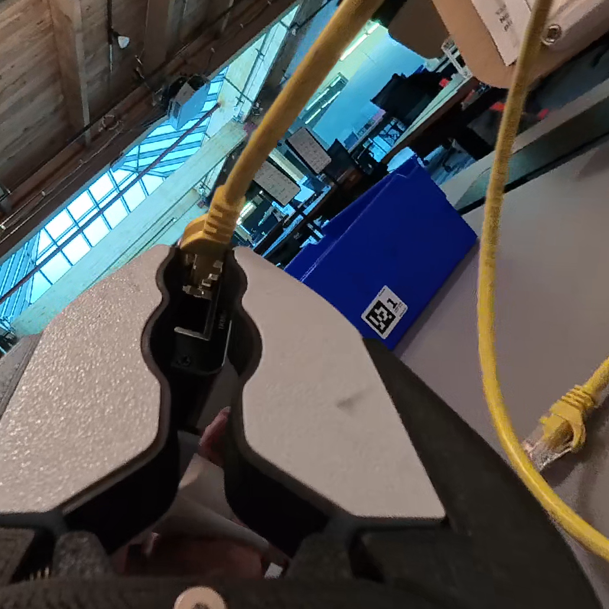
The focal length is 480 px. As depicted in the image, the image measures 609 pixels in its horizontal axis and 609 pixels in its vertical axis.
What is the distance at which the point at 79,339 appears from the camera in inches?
3.39

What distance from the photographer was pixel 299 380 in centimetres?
8.7

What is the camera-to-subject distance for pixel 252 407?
0.261ft

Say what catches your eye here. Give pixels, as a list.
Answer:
- yellow cord (340, 13)

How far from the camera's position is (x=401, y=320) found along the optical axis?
45.7 centimetres

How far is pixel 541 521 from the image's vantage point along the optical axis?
0.239 feet

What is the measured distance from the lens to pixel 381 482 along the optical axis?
7.3cm

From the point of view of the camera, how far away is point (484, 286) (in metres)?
0.244

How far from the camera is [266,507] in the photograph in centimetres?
7.3
